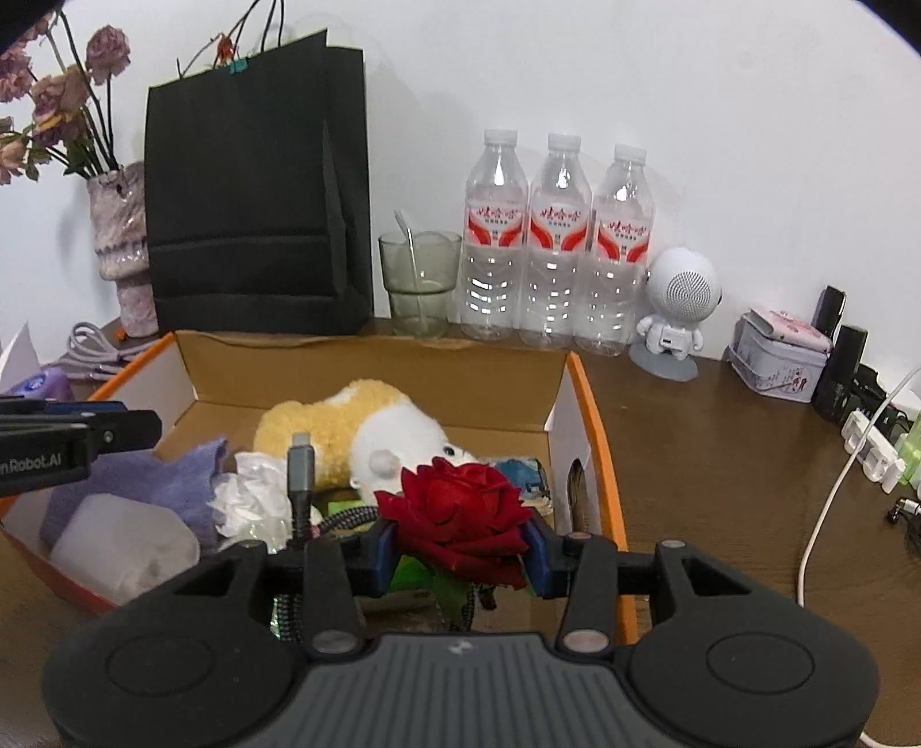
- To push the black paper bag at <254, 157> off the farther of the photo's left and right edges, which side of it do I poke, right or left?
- Left
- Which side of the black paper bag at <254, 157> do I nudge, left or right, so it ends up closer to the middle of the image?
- Left
